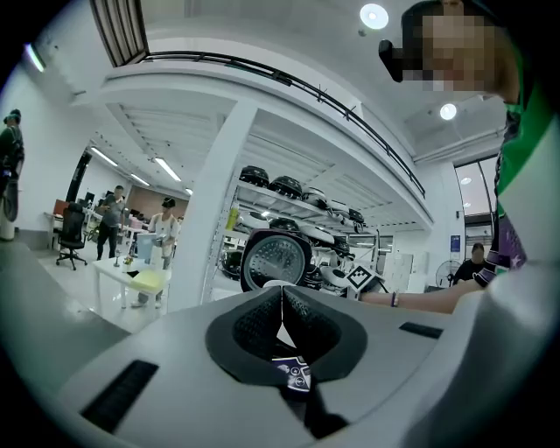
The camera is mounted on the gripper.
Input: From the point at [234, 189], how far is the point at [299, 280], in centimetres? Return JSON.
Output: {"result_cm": 87.4}
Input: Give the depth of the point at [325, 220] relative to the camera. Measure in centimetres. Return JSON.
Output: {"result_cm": 168.2}
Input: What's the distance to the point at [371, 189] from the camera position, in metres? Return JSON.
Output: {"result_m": 2.587}
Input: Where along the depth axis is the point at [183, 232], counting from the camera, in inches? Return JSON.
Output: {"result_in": 30.8}
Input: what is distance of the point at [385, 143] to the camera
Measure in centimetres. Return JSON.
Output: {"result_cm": 231.8}
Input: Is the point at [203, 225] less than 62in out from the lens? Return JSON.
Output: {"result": true}
